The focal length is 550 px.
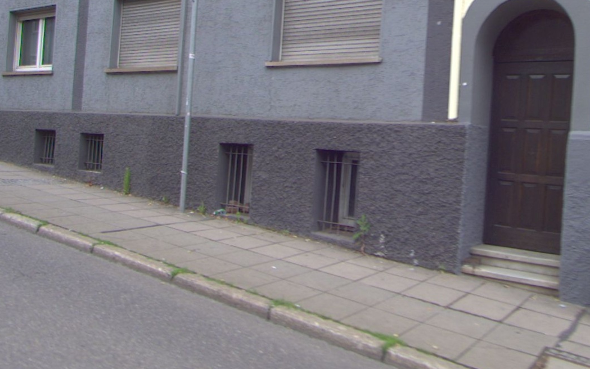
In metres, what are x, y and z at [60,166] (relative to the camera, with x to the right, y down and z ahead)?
(-4.26, -0.35, 11.01)

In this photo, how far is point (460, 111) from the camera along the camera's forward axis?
603 cm

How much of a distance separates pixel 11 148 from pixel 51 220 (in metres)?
5.49

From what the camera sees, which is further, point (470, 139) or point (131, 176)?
point (131, 176)

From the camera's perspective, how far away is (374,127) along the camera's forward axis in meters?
6.63

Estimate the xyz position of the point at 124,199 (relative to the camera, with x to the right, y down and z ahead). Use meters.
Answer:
(-2.68, 0.21, 9.43)

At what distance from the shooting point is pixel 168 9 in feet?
31.1

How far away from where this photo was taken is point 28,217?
7.61 m

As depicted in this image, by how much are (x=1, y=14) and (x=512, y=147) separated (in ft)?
36.9

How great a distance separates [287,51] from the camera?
7836 millimetres

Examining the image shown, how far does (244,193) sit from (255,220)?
1.04m

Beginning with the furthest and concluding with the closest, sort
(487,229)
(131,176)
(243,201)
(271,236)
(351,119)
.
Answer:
(131,176) > (243,201) > (271,236) > (351,119) > (487,229)

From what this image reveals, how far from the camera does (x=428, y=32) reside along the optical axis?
20.6 ft

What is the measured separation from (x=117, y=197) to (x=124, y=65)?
229 centimetres

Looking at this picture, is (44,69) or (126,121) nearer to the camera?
(126,121)

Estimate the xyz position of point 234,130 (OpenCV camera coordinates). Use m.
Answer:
(-0.85, -0.76, 8.16)

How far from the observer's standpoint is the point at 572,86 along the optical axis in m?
5.72

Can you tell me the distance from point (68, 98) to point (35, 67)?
1.67 m

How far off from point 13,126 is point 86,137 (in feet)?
7.93

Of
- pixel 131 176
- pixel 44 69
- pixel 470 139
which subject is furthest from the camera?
pixel 44 69

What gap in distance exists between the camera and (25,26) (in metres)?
12.8

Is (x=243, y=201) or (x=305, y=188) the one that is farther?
(x=243, y=201)

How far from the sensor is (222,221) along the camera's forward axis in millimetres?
8169
